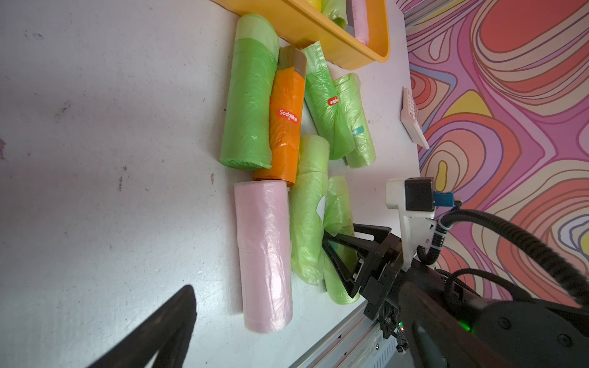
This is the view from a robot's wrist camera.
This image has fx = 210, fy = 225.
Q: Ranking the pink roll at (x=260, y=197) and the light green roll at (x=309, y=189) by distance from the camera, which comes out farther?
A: light green roll
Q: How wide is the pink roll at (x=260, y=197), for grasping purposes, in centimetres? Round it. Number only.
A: 5
